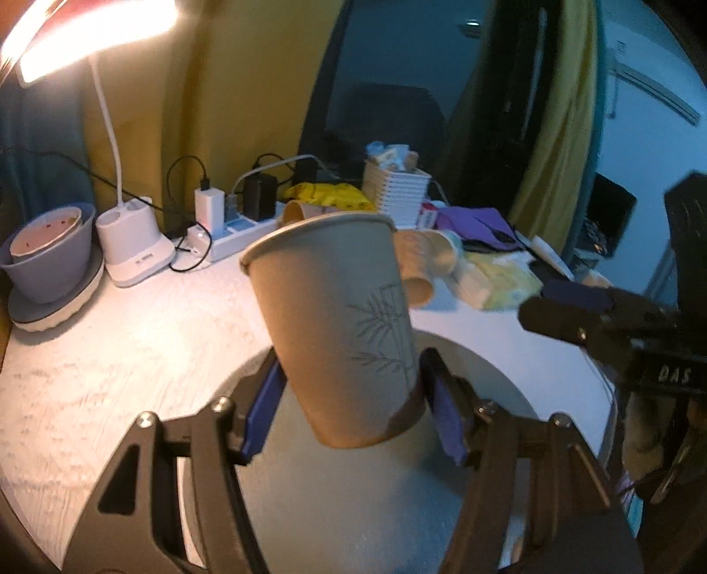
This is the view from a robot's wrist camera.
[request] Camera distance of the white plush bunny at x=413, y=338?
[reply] No white plush bunny in view, so I can't say.
[request] Give a pixel on a round grey tray, and its distance along the optical axis in m.
[reply] x=486, y=375, 0.252 meters
